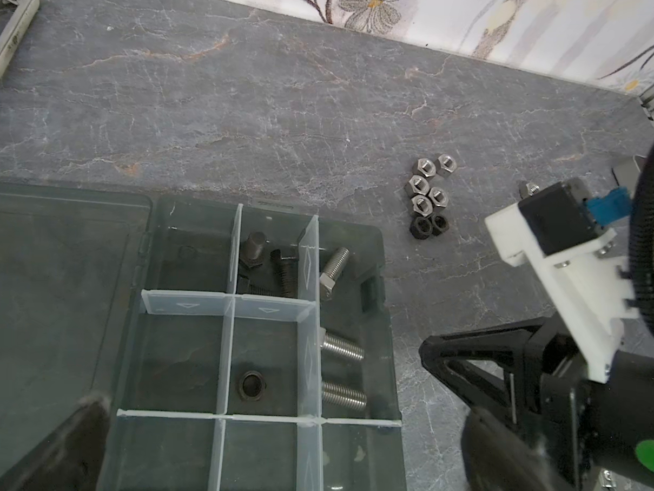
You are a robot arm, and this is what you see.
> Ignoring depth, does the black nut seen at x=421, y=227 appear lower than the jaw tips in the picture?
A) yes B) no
B
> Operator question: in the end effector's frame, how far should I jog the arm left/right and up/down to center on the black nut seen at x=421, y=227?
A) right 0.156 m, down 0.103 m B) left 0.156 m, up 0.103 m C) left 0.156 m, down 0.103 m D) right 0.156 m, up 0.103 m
A
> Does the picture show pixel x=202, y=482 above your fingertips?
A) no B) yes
A
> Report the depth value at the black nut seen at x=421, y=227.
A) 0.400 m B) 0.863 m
A
